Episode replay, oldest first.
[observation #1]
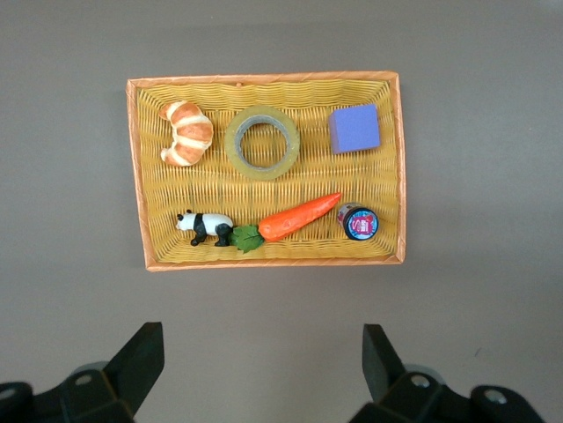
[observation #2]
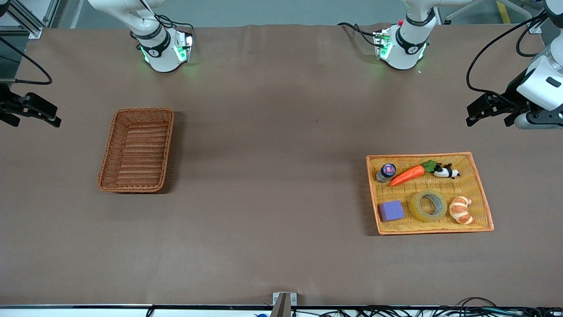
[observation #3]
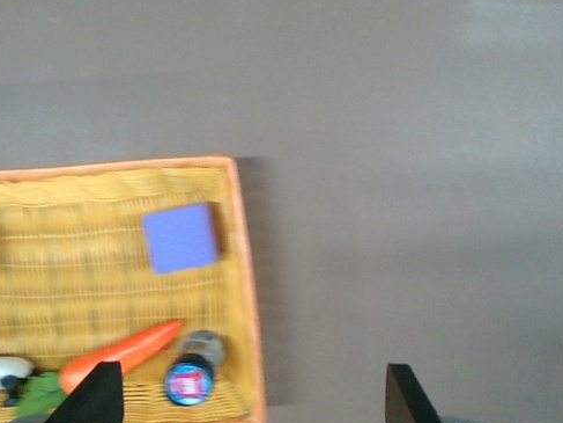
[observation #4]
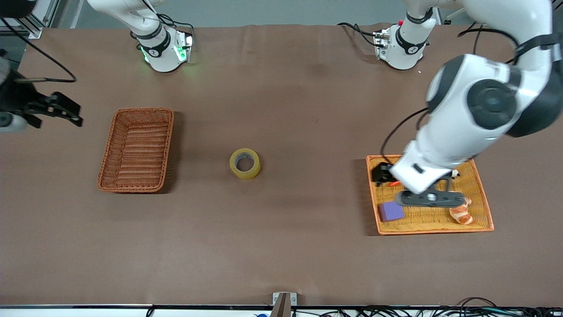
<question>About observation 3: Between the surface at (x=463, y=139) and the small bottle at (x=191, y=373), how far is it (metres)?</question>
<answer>Best guess: 0.382 m.</answer>
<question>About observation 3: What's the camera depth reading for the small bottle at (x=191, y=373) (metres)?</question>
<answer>Somewhere near 0.423 m.</answer>
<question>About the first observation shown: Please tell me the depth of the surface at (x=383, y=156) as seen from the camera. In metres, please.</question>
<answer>0.526 m.</answer>
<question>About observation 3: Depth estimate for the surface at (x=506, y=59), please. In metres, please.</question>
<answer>About 0.497 m from the camera.</answer>
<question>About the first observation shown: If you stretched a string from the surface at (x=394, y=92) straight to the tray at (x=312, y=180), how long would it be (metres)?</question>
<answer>Estimated: 0.178 m.</answer>
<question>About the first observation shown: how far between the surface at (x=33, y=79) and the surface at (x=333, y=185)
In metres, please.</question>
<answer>About 0.513 m, straight-line.</answer>
